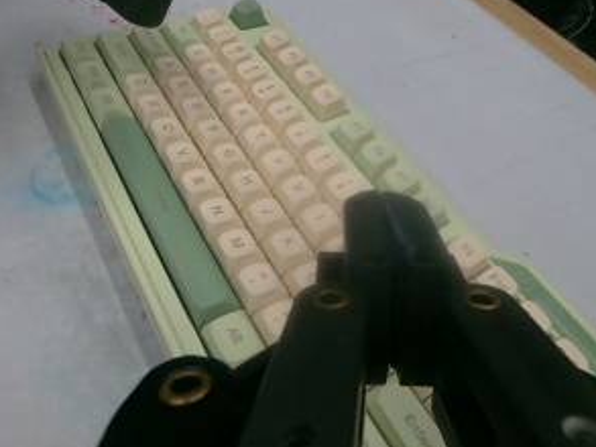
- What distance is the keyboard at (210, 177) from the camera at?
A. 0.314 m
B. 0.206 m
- B. 0.206 m
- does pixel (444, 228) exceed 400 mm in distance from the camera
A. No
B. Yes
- A. No
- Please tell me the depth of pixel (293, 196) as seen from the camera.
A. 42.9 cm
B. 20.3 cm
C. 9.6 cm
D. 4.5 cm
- B. 20.3 cm
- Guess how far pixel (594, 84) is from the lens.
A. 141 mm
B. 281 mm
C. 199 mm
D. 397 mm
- D. 397 mm
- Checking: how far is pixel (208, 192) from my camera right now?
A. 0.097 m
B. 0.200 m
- B. 0.200 m
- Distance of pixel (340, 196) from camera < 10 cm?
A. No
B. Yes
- A. No
